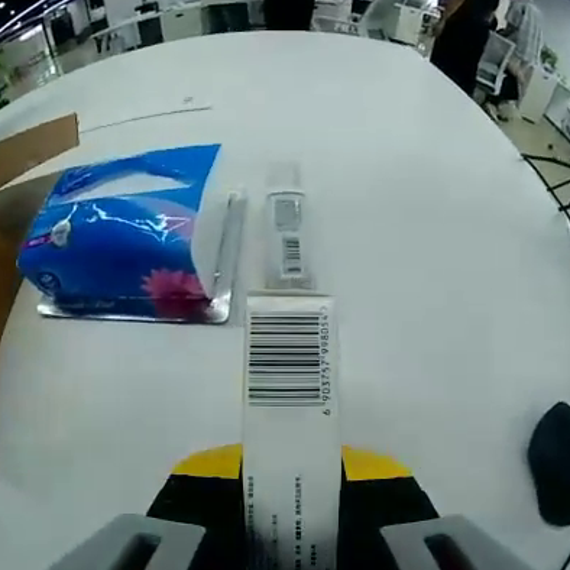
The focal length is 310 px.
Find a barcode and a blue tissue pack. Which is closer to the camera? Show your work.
Barcode: pixel (282, 371), depth ≈ 8.0 cm
Blue tissue pack: pixel (112, 253), depth ≈ 14.4 cm
Compare the depths: 8.0 < 14.4
Closer: barcode
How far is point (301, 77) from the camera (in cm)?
37.0
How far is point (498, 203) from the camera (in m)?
0.244
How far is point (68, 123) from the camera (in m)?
0.210
